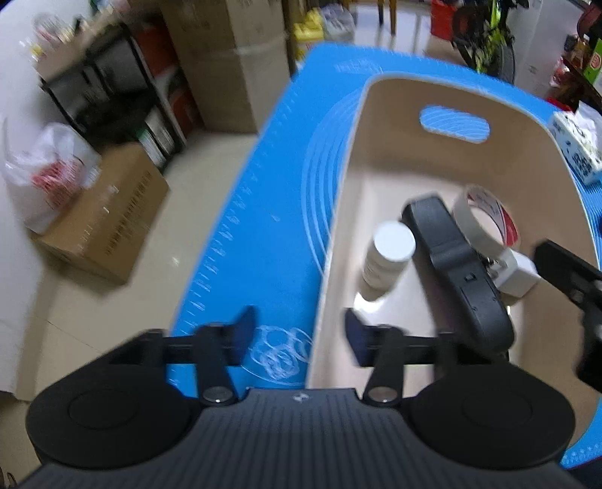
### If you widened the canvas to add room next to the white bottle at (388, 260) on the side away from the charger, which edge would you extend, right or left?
Left

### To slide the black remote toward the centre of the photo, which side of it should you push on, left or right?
Right

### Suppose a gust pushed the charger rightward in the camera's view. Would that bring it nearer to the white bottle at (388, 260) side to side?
No

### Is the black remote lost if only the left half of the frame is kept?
Yes

